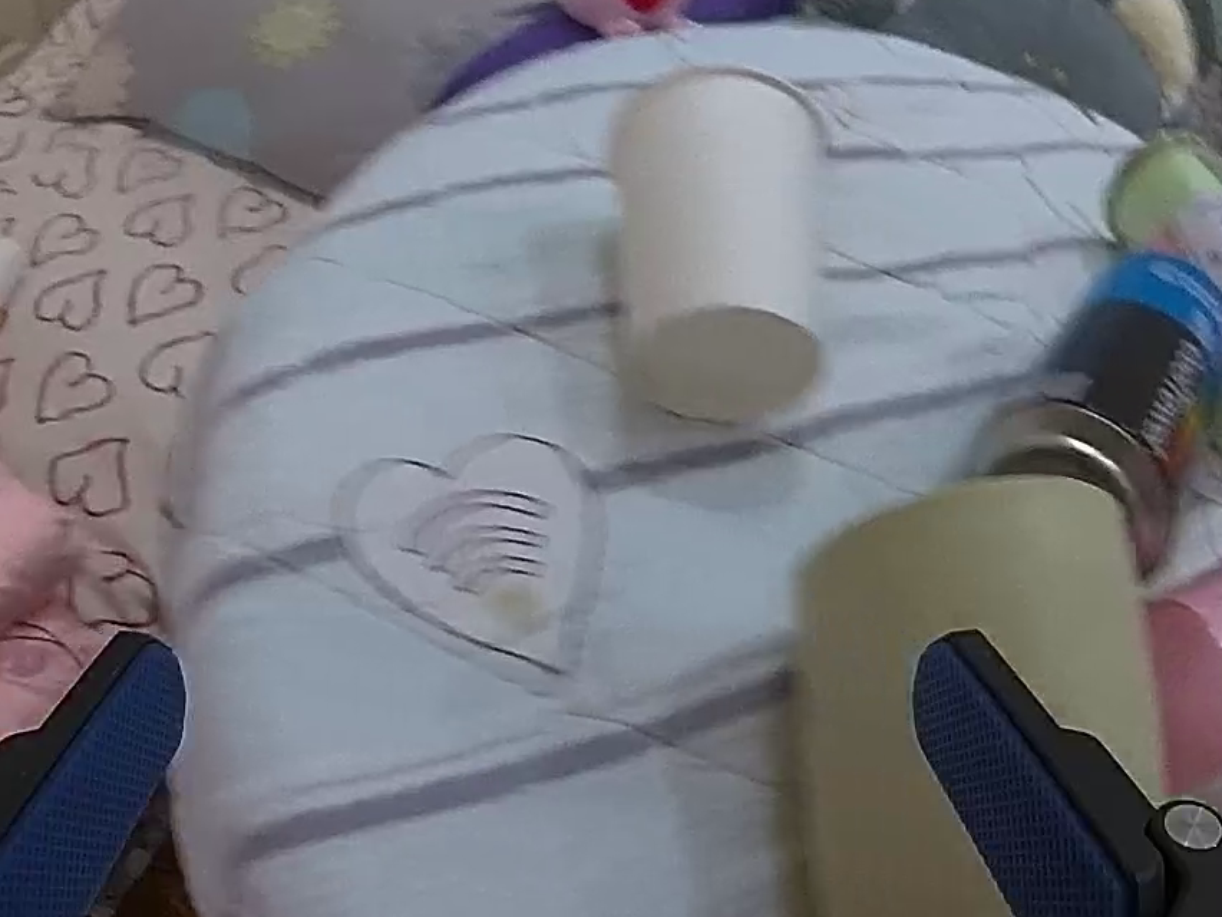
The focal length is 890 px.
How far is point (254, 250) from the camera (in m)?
0.891
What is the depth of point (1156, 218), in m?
0.290
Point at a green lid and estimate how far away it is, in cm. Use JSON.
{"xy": [1172, 168], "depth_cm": 28.9}
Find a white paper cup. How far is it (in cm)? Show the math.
Location: (717, 149)
Edges: (620, 245), (816, 245)
Span in the image = 816 − 620 = 196 px
Real span ≈ 5.4 cm
Distance from the camera = focal length × real span / span in the image = 890 × 5.4 / 196 = 24.5 cm
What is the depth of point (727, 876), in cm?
16.2
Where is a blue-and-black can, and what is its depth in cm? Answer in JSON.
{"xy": [1123, 389], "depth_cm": 19.2}
